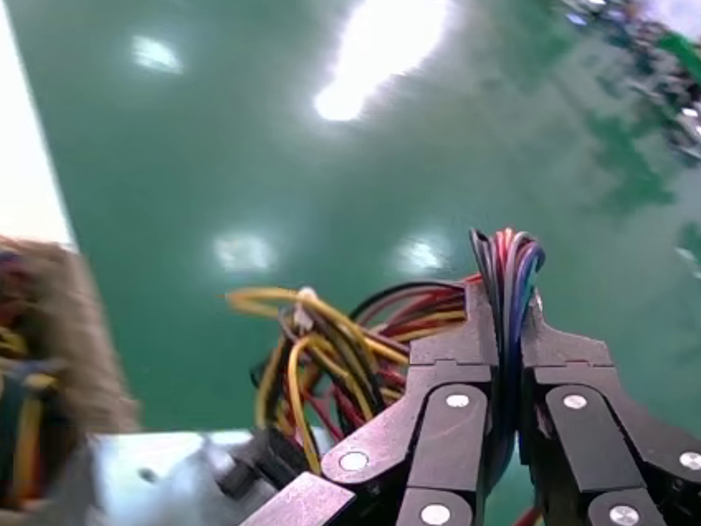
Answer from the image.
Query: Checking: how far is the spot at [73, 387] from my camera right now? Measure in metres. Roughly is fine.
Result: ~0.45 metres.
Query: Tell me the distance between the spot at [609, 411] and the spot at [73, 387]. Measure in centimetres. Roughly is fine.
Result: ~40 centimetres.
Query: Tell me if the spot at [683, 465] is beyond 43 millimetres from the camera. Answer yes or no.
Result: Yes.
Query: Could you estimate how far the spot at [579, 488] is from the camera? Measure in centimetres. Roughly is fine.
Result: ~9 centimetres.
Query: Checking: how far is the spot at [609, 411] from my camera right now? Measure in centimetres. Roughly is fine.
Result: ~11 centimetres.
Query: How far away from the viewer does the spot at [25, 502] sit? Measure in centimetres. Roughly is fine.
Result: ~40 centimetres.
